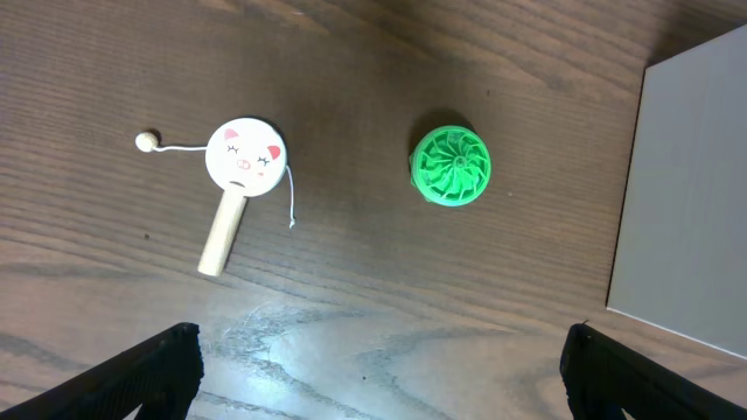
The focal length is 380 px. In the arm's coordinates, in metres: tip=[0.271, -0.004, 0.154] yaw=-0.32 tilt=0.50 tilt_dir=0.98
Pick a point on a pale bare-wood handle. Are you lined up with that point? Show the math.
Pale bare-wood handle: pixel (231, 205)
Where the gripper would land: (340, 265)
Error right in the picture: about -0.069 m
Error up in the picture: about 0.039 m
Picture right, in the arm's axes = (cos(yaw), sin(yaw)) = (cos(-0.32), sin(-0.32)) = (0.949, -0.315)
Picture up, in the arm's axes = (-sin(yaw), cos(yaw)) = (0.315, 0.949)
Move = error right * picture right + error up * picture up = -0.069 * (0.949, -0.315) + 0.039 * (0.315, 0.949) = (-0.053, 0.059) m
Target = tip + move = (0.271, -0.004) + (-0.053, 0.059) = (0.218, 0.055) m
Length of the move = sqrt((-0.053)^2 + 0.059^2) = 0.079 m
Lined up (within 0.02 m)? 0.079 >= 0.02, so no
